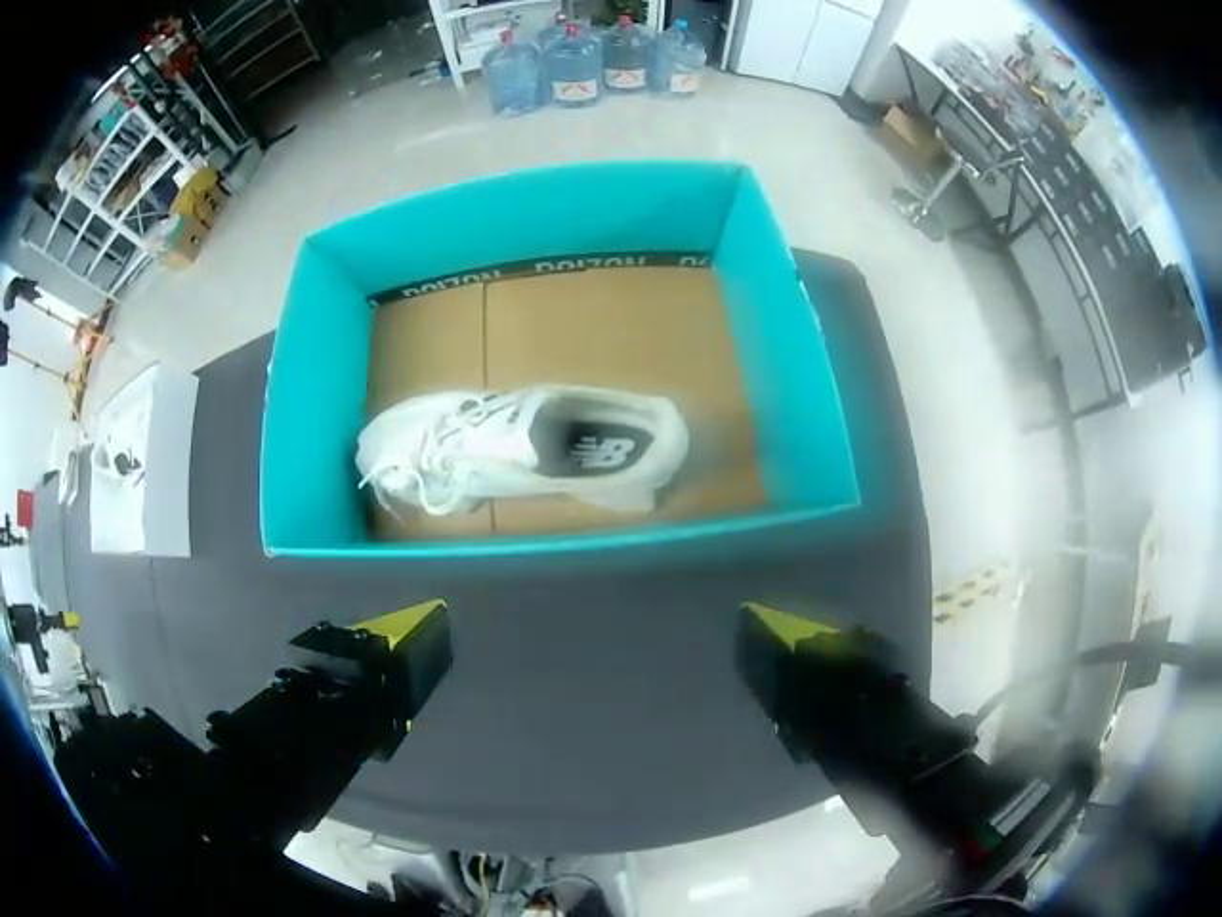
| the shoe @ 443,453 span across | 7.1cm |
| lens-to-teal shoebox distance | 31.8cm |
